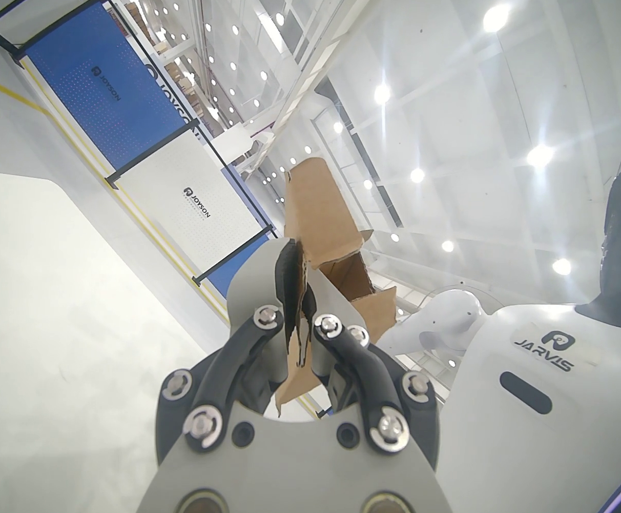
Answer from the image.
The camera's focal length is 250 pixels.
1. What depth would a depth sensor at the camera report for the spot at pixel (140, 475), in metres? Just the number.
0.257
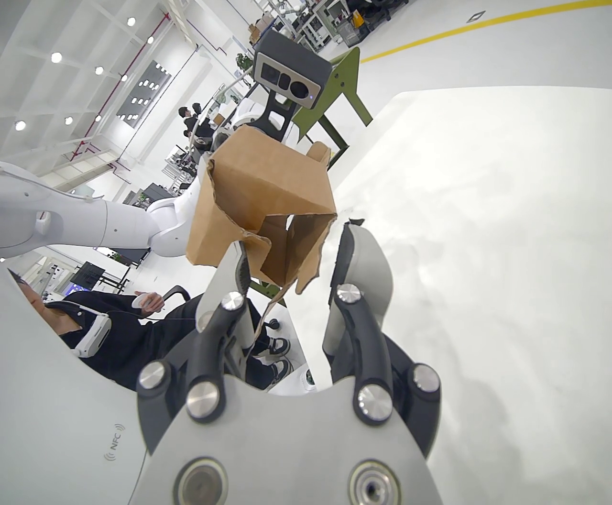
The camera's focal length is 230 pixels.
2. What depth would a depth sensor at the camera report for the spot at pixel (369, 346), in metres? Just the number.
0.067
